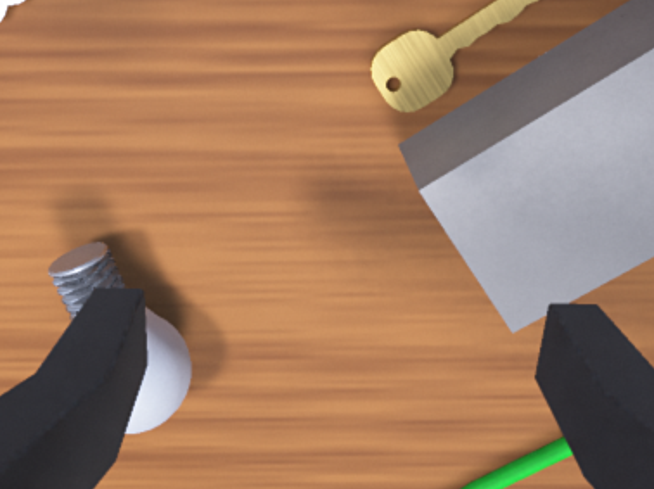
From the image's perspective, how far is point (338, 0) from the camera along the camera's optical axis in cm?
17.6

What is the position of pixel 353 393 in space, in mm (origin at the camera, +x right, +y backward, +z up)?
(8, -227, -46)

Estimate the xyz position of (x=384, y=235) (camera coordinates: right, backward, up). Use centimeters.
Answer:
(1.6, -20.4, 0.3)

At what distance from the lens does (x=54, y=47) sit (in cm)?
17.8

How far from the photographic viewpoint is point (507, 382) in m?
0.227

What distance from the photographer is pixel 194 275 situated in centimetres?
20.7

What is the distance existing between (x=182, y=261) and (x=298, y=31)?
74mm

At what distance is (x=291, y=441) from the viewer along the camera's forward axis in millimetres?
234

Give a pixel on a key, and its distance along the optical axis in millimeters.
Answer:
[433,54], 179 millimeters

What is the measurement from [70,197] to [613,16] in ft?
0.494

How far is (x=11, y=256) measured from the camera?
0.664ft

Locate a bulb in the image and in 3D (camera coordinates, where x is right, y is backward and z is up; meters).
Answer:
(161, 336), at (-0.045, -0.193, -0.025)

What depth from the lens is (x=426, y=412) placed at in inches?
9.08

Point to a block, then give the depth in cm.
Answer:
(620, 144), 15.9 cm

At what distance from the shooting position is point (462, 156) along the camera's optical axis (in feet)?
0.532
